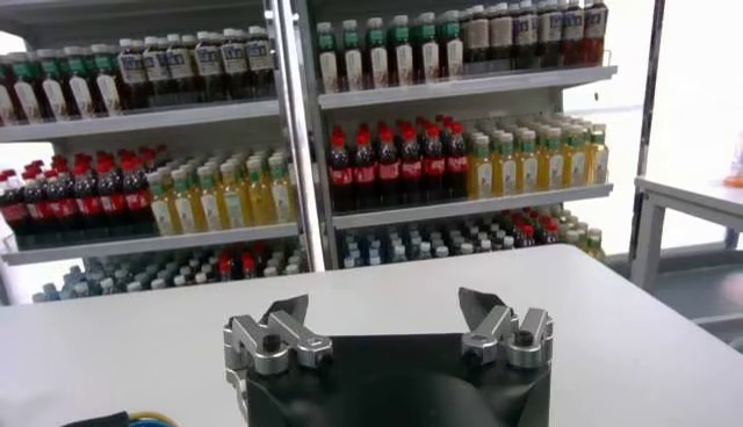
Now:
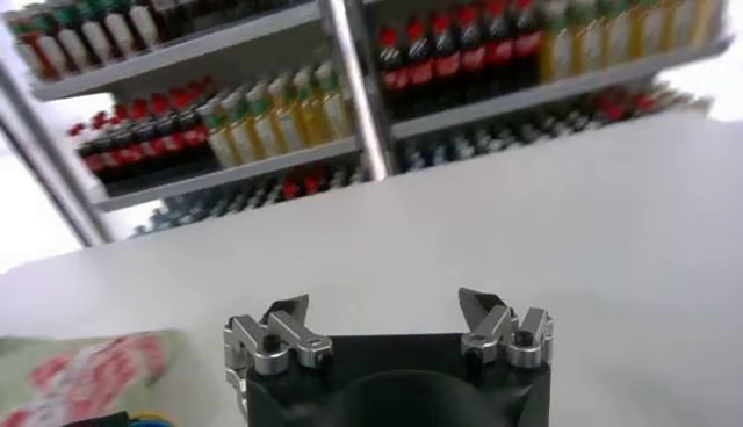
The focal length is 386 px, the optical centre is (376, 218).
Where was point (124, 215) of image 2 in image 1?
[35, 270]
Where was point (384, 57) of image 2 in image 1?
[334, 155]
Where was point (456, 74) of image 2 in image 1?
[396, 180]
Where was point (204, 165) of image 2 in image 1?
[140, 230]
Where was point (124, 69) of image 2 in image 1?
[77, 126]
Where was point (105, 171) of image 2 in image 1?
[24, 221]
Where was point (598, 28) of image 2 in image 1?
[515, 160]
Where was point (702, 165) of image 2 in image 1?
[573, 292]
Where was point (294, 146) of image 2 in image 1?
[236, 224]
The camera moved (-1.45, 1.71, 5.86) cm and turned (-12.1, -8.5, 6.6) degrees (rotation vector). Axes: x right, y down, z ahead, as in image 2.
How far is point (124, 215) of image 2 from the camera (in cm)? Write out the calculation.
Match in image 1: (35, 270)
Lens distortion: small
Corrected for the turn = (35, 270) rotated by (12.1, 8.5, -6.6) degrees = (132, 218)
Shift in x = 132 - 124 = 8 px, too small to triangulate
Depth ~ 200.3 cm
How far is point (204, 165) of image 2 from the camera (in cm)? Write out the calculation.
Match in image 1: (140, 230)
Lens distortion: small
Corrected for the turn = (140, 230) rotated by (12.1, 8.5, -6.6) degrees = (209, 172)
Shift in y = 172 - 165 = 7 px, too small to triangulate
Depth ~ 119.3 cm
